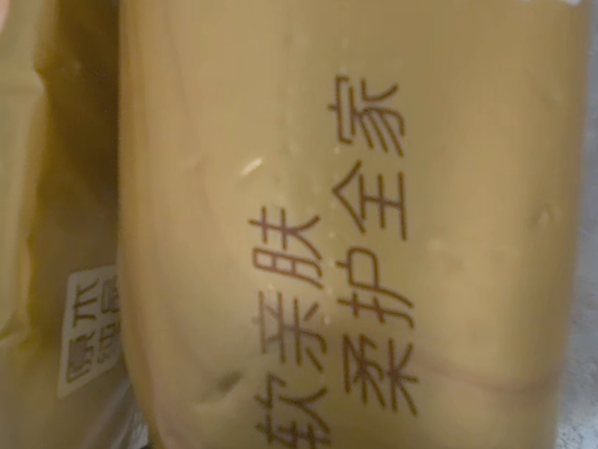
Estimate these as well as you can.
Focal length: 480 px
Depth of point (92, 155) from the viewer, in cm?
Roughly 9.7 cm
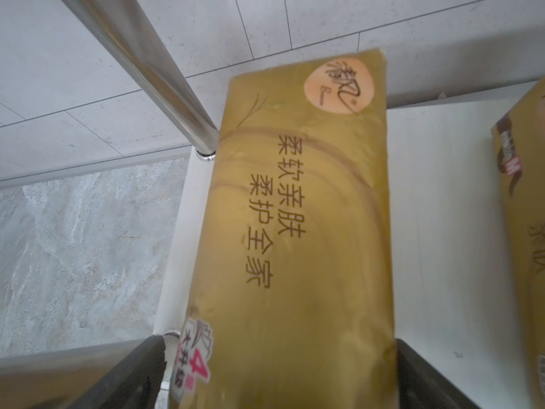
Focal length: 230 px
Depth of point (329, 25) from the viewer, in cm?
Roughly 20.8 cm
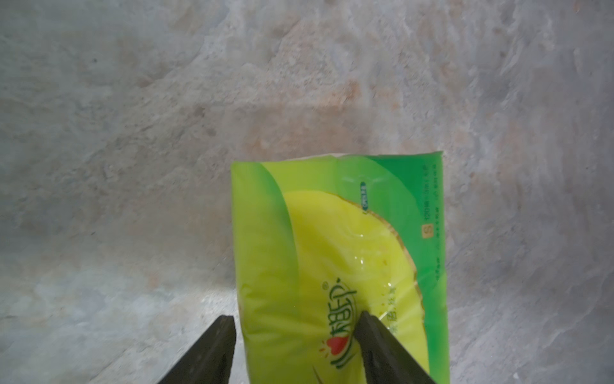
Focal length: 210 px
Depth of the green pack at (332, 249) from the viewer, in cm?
Roughly 8.4 cm
